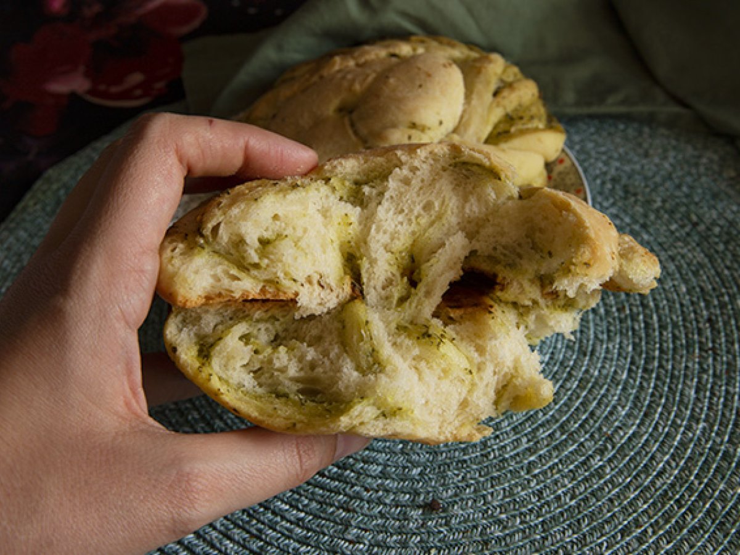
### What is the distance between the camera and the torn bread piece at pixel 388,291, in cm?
29.3 centimetres

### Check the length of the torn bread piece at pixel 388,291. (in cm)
13.5 centimetres

